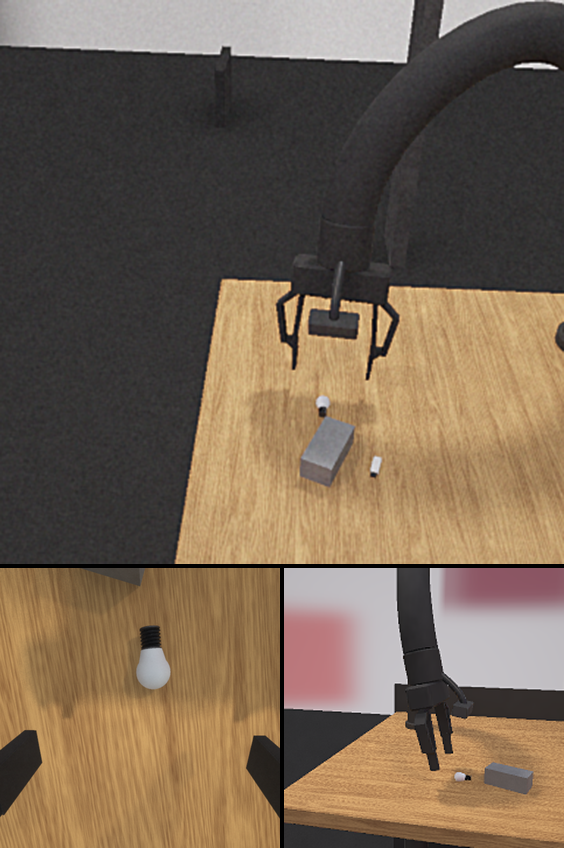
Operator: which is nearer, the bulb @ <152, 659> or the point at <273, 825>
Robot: The bulb @ <152, 659>.
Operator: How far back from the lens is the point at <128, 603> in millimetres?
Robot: ~130 mm.
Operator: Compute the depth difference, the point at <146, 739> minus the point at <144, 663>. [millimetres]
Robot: ~24 mm.
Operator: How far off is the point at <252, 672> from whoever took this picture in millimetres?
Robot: ~134 mm.
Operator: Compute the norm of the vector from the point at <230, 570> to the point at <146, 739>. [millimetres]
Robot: ~112 mm.
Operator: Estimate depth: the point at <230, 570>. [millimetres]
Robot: ~126 mm.
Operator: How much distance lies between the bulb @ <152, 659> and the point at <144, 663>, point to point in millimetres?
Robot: ~5 mm.
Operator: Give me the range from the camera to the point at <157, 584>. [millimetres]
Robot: ~128 mm.
